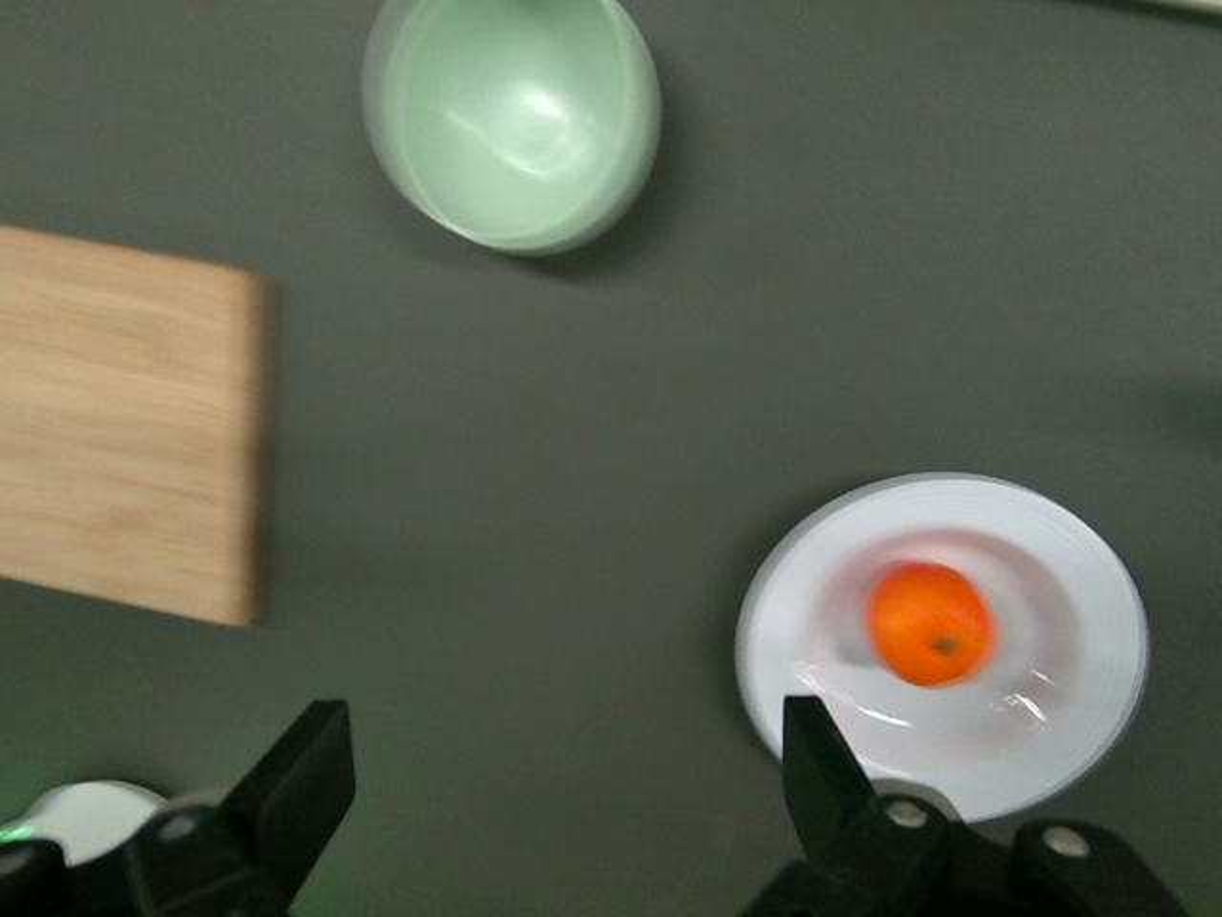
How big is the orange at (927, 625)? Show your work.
True size ≈ 6.5 cm
Endpoints: (888, 665), (971, 583)
Size in pixels = √((971 - 888)² + (665 - 583)²) = 117 px
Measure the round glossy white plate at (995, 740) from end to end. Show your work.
True size ≈ 23.2 cm
Endpoints: (759, 573), (1136, 702)
Size in pixels = √((1136 - 759)² + (702 - 573)²) = 398 px
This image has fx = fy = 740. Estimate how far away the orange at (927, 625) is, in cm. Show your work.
Distance = focal length · true size / size in pixels = 740 · 6.5 / 117 = 41.1 cm
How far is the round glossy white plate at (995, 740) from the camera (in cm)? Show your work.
Distance = focal length · true size / size in pixels = 740 · 23.2 / 398 = 43.1 cm
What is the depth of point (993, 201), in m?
0.396
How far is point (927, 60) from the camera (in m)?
0.384
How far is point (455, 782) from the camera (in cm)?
52.9
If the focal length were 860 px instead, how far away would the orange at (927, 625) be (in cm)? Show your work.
Distance = focal length · true size / size in pixels = 860 · 6.5 / 117 = 47.8 cm
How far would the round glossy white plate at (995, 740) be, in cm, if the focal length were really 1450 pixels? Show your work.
Distance = focal length · true size / size in pixels = 1450 · 23.2 / 398 = 84.5 cm
